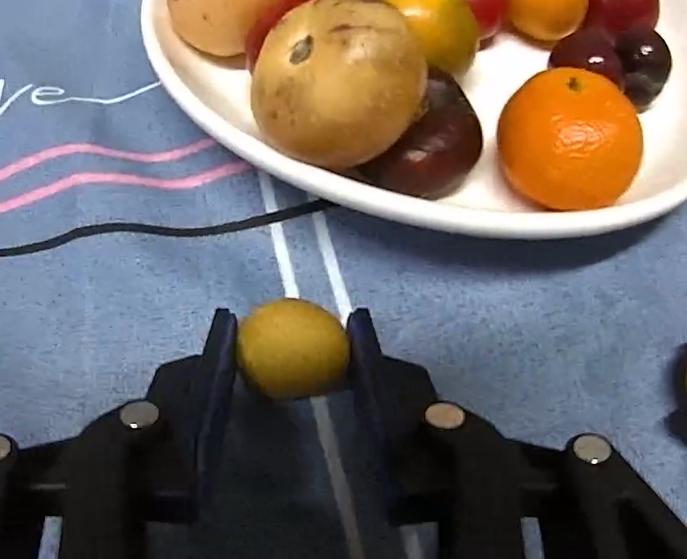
The distance between the camera and the small yellow fruit @ column 293, row 346 comes out to 11.0 cm.
Of the point at column 166, row 169 and the point at column 358, row 177, the one in front from the camera's view is the point at column 358, row 177.
Of the point at column 402, row 65 and the point at column 664, row 116, the one nearer the lens is the point at column 402, row 65.
The segment joining the point at column 32, row 407 and the small yellow fruit @ column 293, row 346 has a length of 7.6 cm.
The distance between the camera and the point at column 499, row 64 comes out to 17.7 cm.
